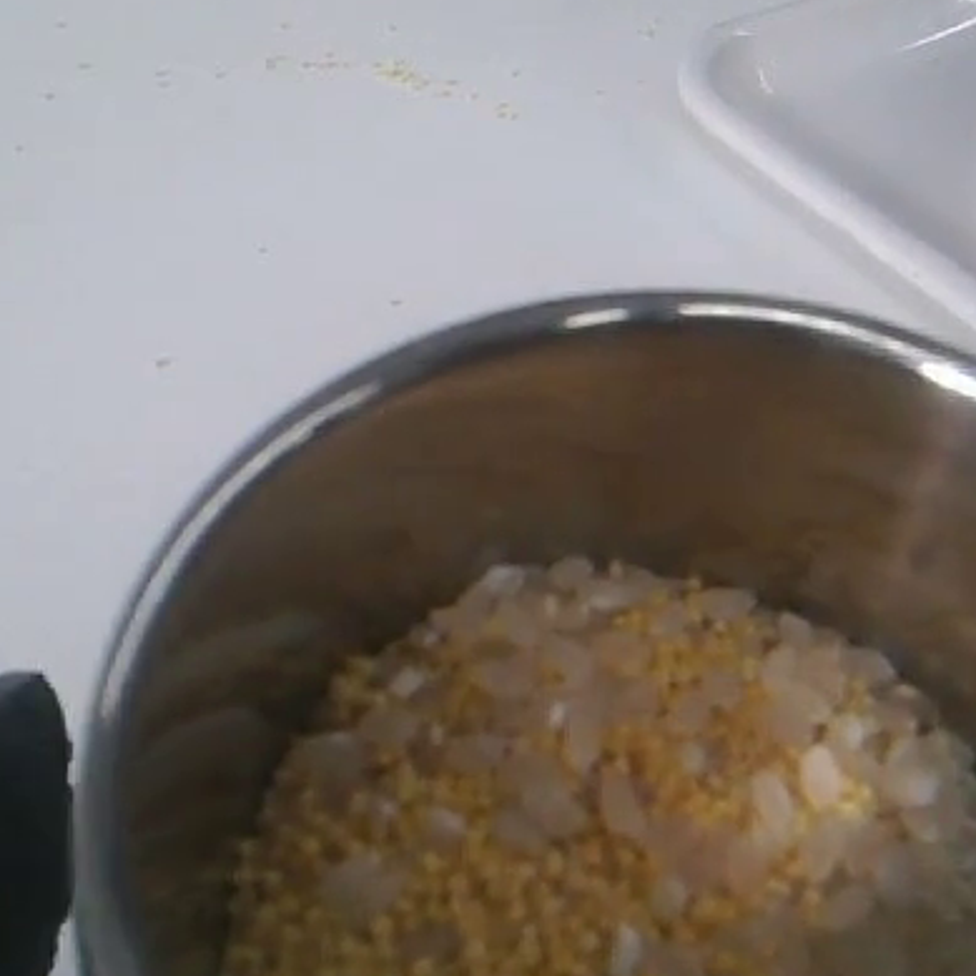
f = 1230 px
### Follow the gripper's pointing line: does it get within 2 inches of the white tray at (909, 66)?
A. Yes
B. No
B.

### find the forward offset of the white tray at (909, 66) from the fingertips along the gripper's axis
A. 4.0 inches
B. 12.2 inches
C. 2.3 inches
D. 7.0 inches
D.

